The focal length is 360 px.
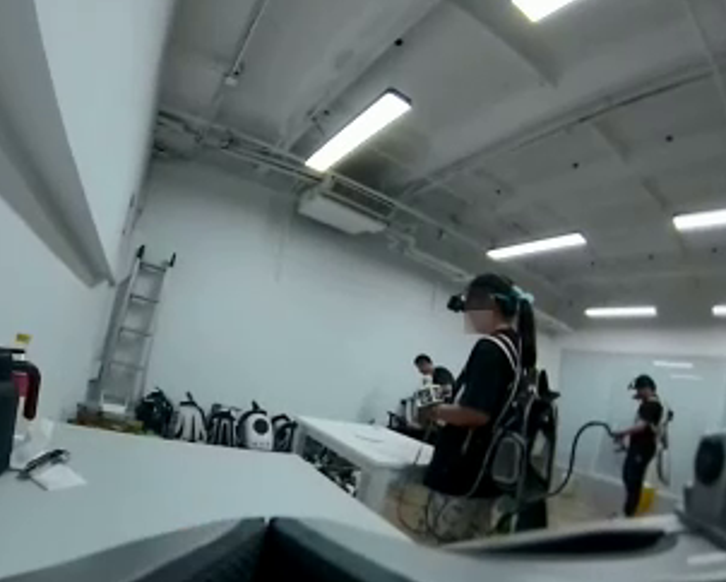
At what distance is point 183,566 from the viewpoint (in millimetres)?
59

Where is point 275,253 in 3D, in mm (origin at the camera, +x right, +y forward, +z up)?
(-959, 3987, 431)

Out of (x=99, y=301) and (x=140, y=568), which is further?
(x=99, y=301)

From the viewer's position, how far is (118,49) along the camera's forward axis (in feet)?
2.79

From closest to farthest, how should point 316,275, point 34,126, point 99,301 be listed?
point 34,126, point 99,301, point 316,275

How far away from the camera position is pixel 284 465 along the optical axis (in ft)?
3.00

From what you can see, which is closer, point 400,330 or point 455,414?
point 455,414

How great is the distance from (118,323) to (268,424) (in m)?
1.75

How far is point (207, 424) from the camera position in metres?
2.85

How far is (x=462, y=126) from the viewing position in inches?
129.59

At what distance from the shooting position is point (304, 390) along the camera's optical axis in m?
3.85

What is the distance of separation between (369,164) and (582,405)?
16.047 feet

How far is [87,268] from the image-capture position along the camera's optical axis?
6.541ft

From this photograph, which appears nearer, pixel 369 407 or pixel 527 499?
pixel 527 499

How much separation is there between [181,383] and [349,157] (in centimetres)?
293.4

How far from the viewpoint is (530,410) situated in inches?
45.47

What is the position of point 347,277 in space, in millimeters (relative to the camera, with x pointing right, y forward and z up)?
(-182, 4451, 162)

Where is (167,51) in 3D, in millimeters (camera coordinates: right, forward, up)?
(-1209, 2041, 1697)

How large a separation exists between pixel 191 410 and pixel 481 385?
248.4 cm

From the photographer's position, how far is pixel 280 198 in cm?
416.5

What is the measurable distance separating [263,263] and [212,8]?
251.4 centimetres

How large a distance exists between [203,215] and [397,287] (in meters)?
2.58

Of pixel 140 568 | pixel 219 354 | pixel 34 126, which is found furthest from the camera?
pixel 219 354
